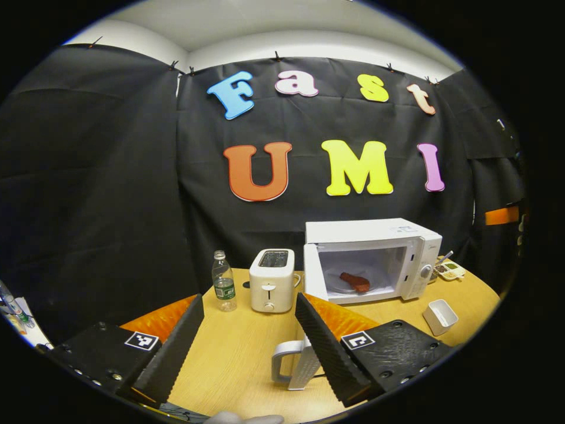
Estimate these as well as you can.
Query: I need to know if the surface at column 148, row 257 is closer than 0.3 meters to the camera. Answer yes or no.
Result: No
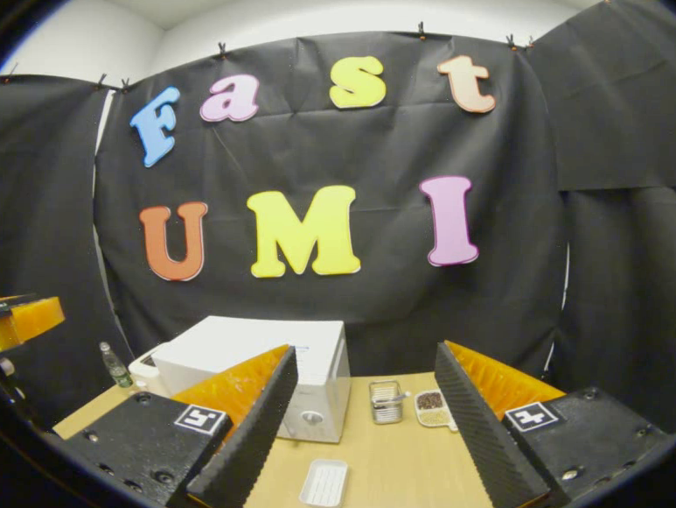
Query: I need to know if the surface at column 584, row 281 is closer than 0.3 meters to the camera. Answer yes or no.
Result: No
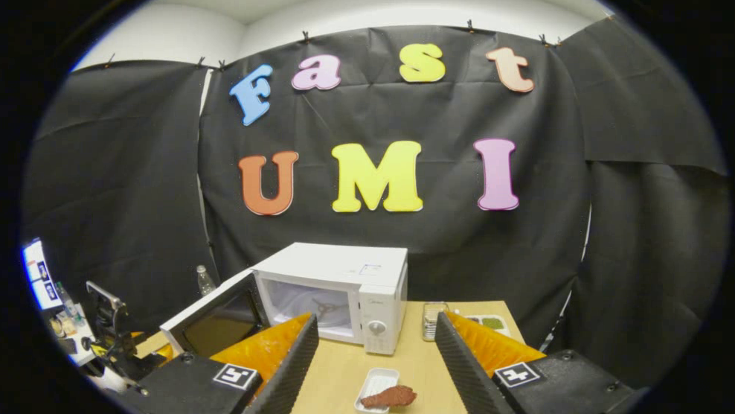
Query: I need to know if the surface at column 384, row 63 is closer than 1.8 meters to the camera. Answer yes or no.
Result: Yes
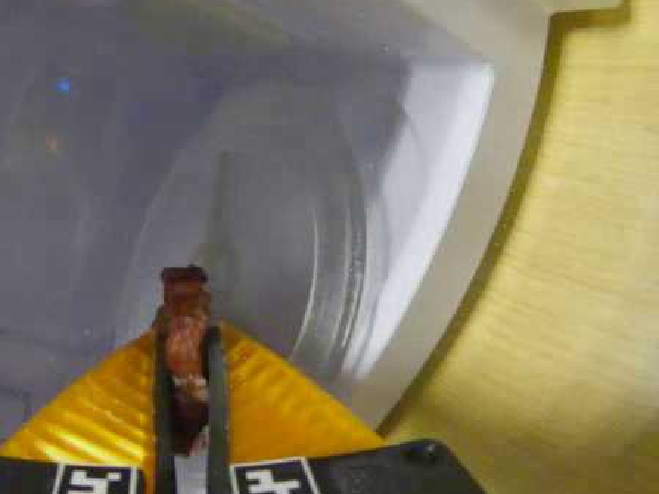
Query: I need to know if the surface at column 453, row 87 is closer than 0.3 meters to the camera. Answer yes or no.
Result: Yes
